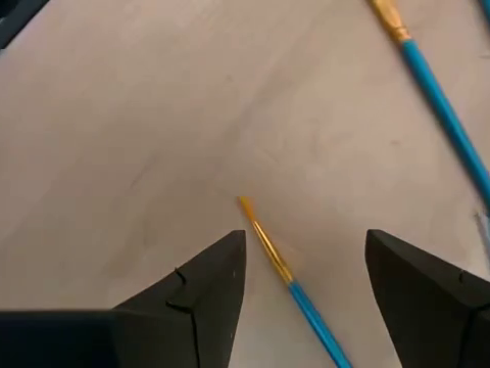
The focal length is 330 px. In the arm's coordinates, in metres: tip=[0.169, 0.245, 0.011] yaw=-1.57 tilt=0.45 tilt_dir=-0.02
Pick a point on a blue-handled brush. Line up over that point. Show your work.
Blue-handled brush: at (287, 271)
Spot straight below the gripper: (299, 238)
Error right in the picture ≈ -0.005 m
Error up in the picture ≈ -0.012 m
Picture right, in the arm's axes = (cos(yaw), sin(yaw)) = (cos(-1.57), sin(-1.57)) = (0.001, -1.000)
Picture up, in the arm's axes = (-sin(yaw), cos(yaw)) = (1.000, 0.001)
Move = error right * picture right + error up * picture up = -0.005 * (0.001, -1.000) + (-0.012) * (1.000, 0.001) = (-0.012, 0.005) m
New position = tip + move = (0.169, 0.245) + (-0.012, 0.005) = (0.157, 0.250) m
Distance to move = sqrt((-0.012)^2 + 0.005^2) = 0.013 m
Lined up already (within 0.02 m)? 0.013 < 0.02, so yes
